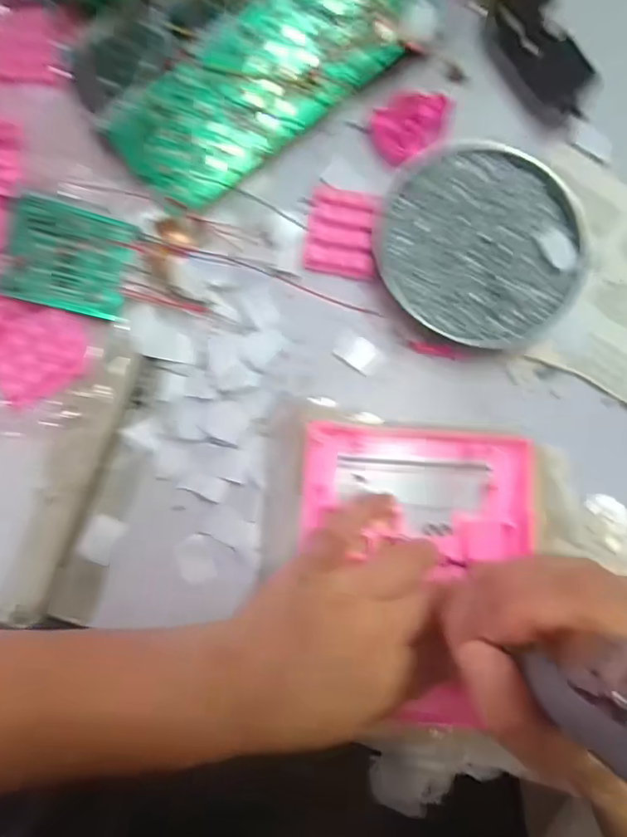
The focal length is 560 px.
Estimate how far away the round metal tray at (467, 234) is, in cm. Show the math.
Edge pixels: (373, 248), (588, 248)
Real span ≈ 14.4 cm
Apparent span = 588 − 373 = 215 px
Depth = focal length × real span ÷ apparent span = 560 × 14.4 ÷ 215 = 37.5 cm
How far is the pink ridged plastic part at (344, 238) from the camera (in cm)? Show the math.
Edge pixels: (340, 189), (340, 277)
Real span ≈ 5.8 cm
Apparent span = 277 − 189 = 88 px
Depth = focal length × real span ÷ apparent span = 560 × 5.8 ÷ 88 = 36.9 cm
